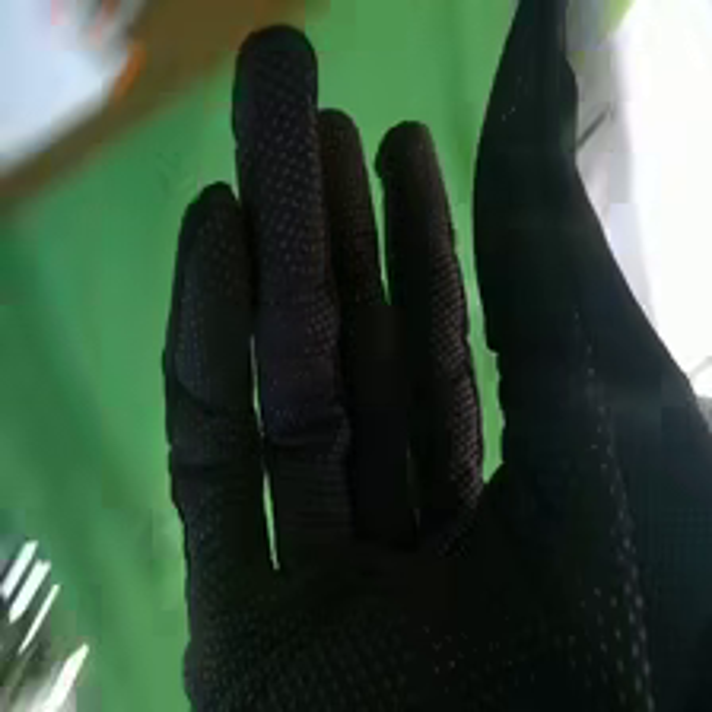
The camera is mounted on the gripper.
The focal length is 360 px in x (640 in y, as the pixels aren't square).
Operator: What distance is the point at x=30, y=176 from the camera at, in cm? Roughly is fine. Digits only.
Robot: 31
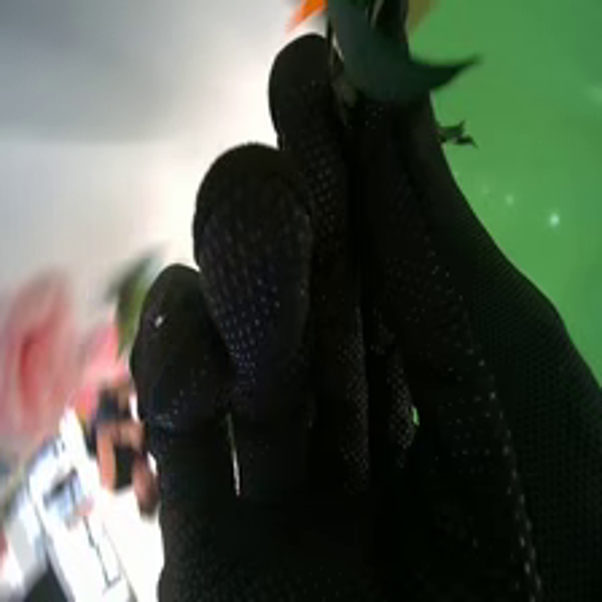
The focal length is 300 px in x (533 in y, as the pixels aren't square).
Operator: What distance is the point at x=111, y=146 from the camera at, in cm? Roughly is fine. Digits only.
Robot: 11
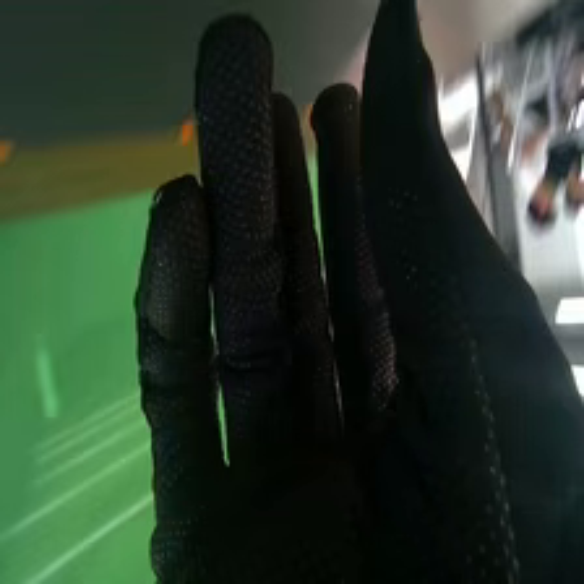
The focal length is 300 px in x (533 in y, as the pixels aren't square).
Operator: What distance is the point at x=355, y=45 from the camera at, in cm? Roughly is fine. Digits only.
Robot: 30
